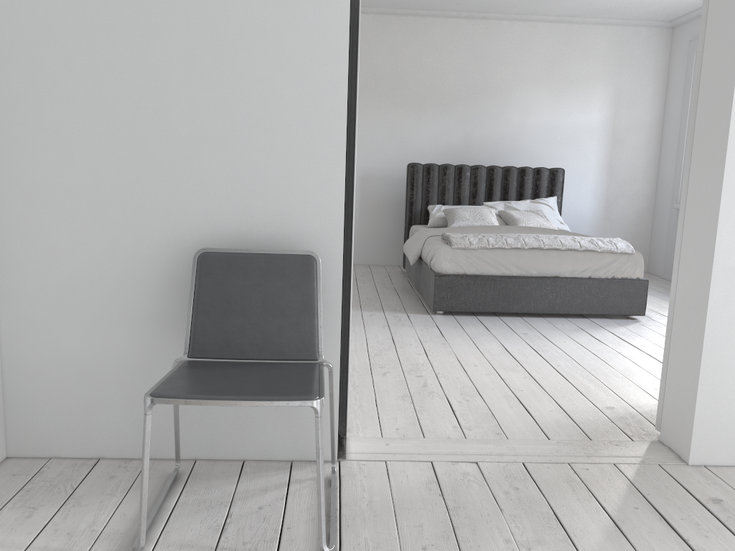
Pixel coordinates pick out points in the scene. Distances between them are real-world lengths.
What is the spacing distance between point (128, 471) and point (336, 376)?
0.80 meters

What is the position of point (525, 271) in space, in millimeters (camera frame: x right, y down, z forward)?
(1188, -13, 4800)

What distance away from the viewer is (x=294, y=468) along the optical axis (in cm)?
229

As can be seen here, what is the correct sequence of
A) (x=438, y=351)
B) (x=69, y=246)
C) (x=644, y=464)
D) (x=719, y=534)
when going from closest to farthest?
(x=719, y=534) → (x=69, y=246) → (x=644, y=464) → (x=438, y=351)

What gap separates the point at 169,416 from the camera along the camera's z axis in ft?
7.57

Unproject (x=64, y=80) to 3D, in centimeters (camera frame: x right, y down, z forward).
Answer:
(-100, -64, 211)

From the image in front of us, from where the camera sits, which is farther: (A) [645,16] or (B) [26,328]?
(A) [645,16]

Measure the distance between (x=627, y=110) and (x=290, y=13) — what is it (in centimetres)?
604

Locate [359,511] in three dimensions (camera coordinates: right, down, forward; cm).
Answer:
(-3, 75, 202)

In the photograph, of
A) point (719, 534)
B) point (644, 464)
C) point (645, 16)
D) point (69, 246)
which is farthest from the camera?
point (645, 16)

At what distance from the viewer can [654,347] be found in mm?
4117

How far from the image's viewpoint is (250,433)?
2.33 metres

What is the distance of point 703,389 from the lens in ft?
7.82

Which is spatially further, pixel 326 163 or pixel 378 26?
pixel 378 26

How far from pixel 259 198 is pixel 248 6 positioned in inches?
24.7

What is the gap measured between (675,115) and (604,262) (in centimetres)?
312

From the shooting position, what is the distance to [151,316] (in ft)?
7.36

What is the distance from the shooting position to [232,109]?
2.14 metres

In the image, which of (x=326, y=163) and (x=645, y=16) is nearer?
(x=326, y=163)

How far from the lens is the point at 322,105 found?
2155 millimetres

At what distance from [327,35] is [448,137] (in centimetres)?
515

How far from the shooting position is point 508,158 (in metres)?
7.18

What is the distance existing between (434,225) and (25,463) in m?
4.60
